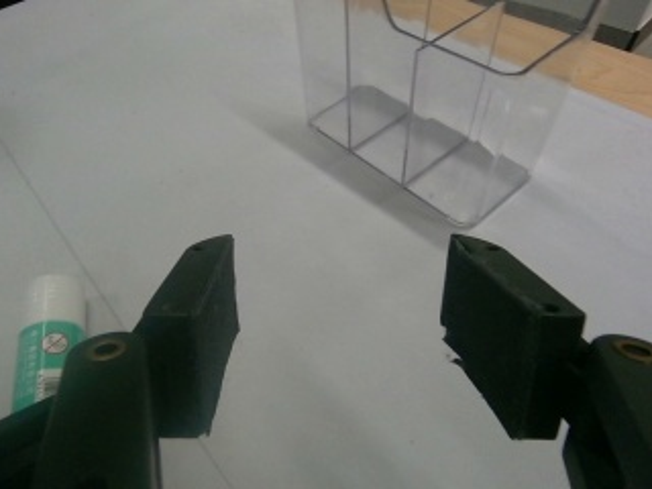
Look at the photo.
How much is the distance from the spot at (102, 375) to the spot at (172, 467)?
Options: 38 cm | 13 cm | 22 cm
13 cm
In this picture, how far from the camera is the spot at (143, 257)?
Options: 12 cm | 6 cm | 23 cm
23 cm
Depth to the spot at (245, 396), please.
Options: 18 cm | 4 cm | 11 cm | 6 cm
18 cm
